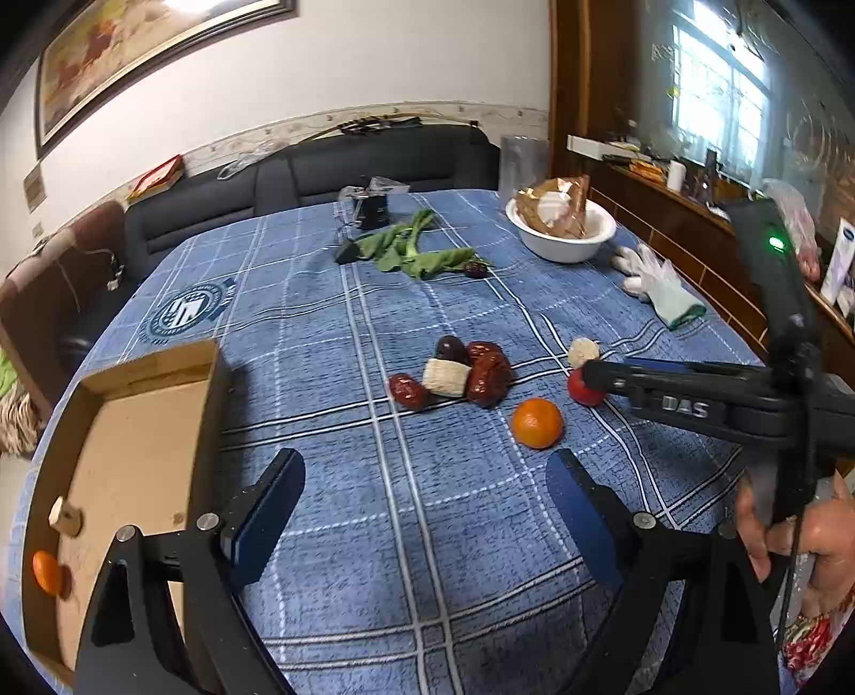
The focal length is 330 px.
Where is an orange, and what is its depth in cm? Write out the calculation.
Pixel: (535, 423)
Opposite edges: (528, 446), (547, 399)
Span in pixels = sqrt((547 - 528)**2 + (446 - 399)**2) = 51 px
Actual span ~ 3.2 cm
Distance from the camera = focal length * actual span / span in pixels = 330 * 3.2 / 51 = 20.7 cm
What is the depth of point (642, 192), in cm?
65.0
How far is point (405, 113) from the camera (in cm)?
116.9
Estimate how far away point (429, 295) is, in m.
0.320
